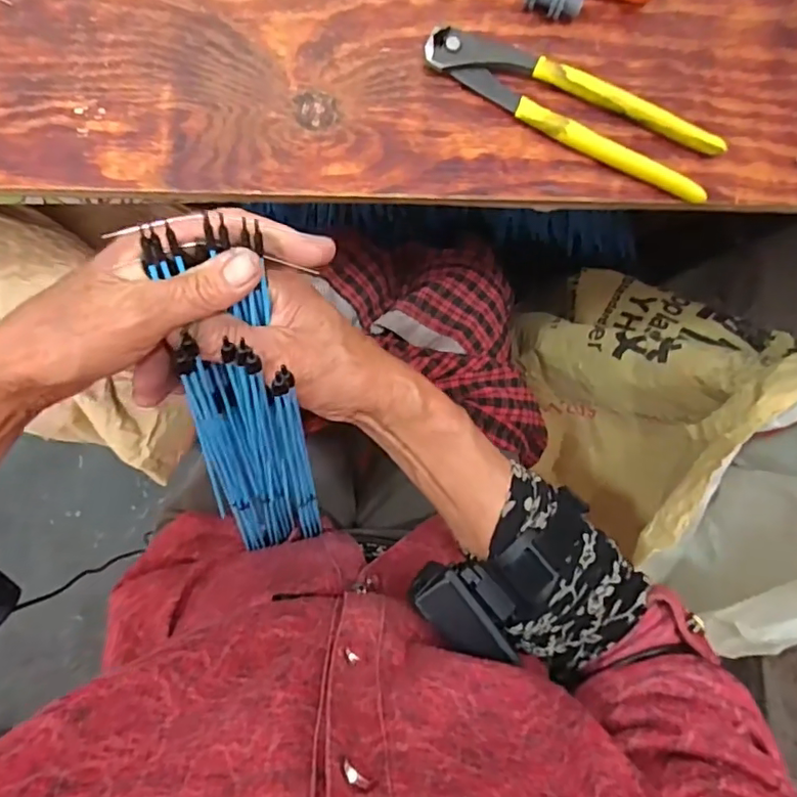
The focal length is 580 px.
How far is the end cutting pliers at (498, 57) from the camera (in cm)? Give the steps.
Edges: (424, 59), (705, 192)
Actual size across the view ~ 20.5 cm
Size in pixels = sqrt((705 - 424)**2 + (192 - 59)**2) = 311 px
Distance = focal length * actual size / size in pixels = 580 * 20.5 / 311 = 38.2 cm
